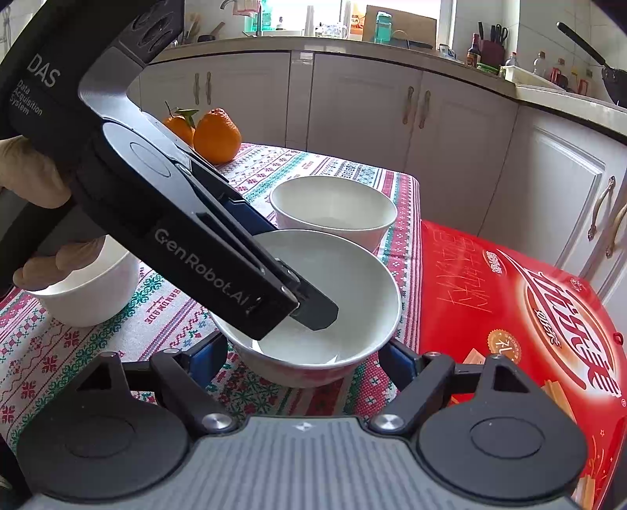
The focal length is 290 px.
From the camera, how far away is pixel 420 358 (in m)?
0.104

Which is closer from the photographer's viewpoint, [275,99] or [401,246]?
[401,246]

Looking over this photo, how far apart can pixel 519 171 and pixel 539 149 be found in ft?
0.468

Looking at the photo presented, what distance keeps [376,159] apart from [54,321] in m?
1.073

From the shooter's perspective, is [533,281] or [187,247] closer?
[187,247]

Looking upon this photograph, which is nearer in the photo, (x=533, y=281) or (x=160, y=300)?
(x=160, y=300)

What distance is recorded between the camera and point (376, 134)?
37.76 inches

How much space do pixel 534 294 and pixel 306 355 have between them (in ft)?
0.950

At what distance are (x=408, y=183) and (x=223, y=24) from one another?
1544 millimetres

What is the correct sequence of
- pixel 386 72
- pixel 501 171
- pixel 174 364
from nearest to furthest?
pixel 174 364
pixel 386 72
pixel 501 171

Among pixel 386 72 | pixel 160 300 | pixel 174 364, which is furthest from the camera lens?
pixel 386 72

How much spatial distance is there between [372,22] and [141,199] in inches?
59.34

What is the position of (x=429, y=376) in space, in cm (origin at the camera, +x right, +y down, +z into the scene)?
(3.9, 3.3, 8.1)

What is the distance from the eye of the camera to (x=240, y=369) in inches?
6.80

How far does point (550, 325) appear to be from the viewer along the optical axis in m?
0.228

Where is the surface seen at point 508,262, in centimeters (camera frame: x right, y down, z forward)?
(26.7, -0.9, 31.2)

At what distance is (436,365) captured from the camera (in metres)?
0.088

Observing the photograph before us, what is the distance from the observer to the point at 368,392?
166 mm

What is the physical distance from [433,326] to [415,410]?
18.7 cm

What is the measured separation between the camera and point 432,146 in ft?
3.026

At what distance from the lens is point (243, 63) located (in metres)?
0.898

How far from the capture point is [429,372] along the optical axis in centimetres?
8.3

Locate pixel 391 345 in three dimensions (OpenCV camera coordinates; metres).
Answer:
(0.039, 0.034, 0.123)
